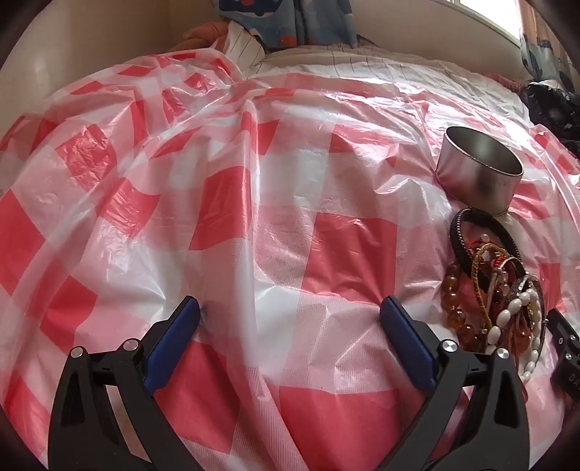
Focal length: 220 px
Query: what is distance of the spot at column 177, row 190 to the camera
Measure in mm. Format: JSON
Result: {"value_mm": 164}
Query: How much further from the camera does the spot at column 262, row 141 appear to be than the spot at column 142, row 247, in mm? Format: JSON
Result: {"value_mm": 66}
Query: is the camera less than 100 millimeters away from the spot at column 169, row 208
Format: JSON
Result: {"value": false}
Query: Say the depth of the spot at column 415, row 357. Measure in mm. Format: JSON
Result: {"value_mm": 68}
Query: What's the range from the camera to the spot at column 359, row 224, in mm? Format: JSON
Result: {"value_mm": 133}
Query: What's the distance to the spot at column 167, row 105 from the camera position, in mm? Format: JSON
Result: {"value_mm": 276}
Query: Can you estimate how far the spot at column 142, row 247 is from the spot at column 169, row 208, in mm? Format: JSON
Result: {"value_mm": 37}
